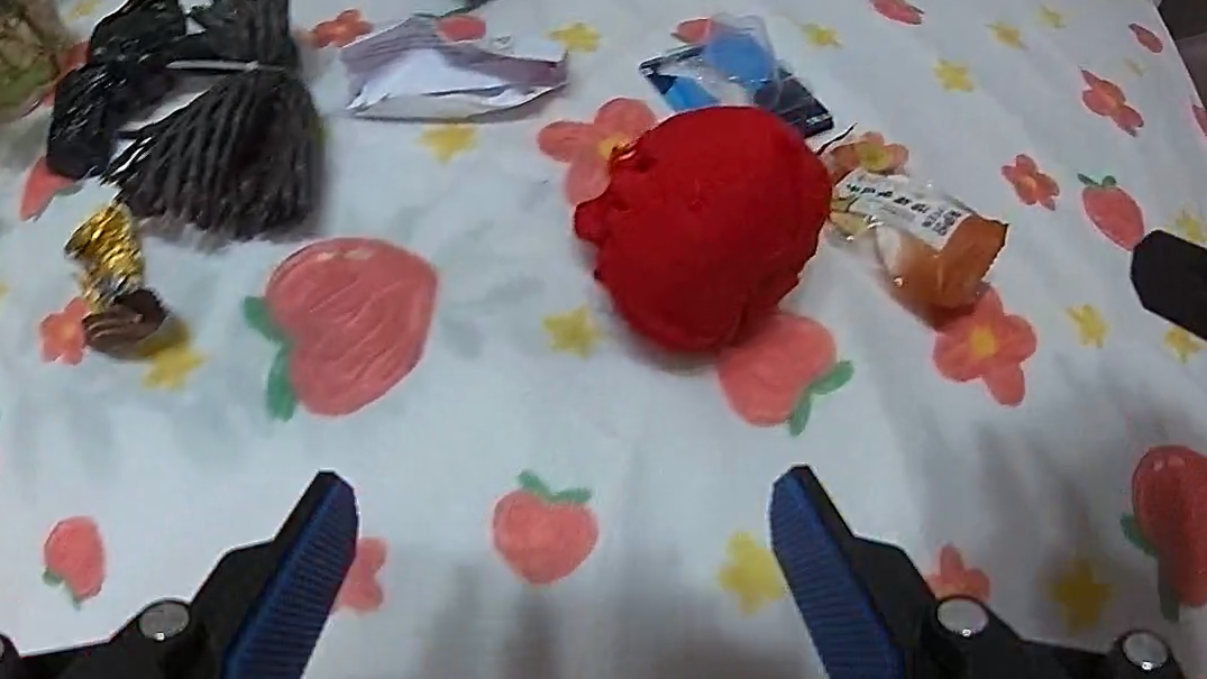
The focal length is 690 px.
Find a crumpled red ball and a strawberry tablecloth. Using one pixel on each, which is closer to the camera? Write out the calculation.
Crumpled red ball: at (705, 230), depth ≈ 19.2 cm
Strawberry tablecloth: at (447, 432), depth ≈ 23.3 cm
Comparison: 19.2 < 23.3
Closer: crumpled red ball
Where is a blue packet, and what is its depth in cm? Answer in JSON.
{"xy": [739, 79], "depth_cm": 31.1}
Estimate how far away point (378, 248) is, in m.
0.271
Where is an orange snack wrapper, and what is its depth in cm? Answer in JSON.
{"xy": [924, 241], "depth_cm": 23.9}
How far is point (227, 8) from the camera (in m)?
0.285
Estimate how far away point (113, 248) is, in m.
0.262
